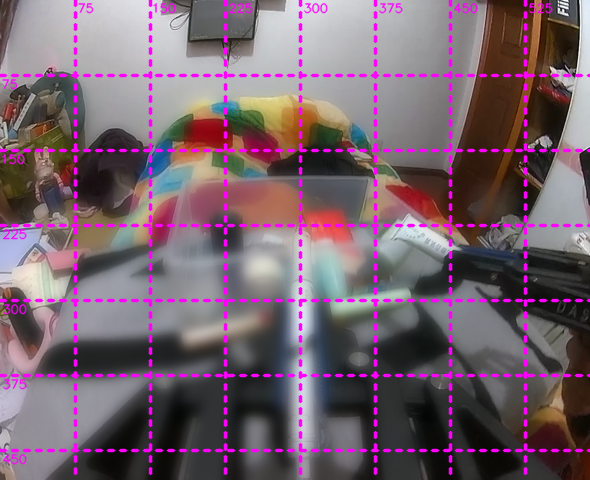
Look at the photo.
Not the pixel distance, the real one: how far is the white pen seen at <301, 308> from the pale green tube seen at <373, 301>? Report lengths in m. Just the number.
0.144
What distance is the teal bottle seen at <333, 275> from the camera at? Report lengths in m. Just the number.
0.226
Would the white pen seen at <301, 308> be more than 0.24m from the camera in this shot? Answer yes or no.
No
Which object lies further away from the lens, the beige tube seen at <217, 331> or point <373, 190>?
point <373, 190>
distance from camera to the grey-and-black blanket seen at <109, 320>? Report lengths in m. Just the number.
0.196
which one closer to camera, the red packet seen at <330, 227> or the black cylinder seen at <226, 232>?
black cylinder
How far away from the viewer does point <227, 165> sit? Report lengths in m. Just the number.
0.705
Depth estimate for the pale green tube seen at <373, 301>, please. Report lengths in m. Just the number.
0.233
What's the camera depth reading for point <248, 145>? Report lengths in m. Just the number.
0.793
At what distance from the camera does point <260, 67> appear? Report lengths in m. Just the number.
1.405
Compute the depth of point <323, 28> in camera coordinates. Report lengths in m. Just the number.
1.306
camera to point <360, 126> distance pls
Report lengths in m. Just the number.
1.851
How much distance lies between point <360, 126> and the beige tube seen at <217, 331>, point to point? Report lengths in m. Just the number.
1.980
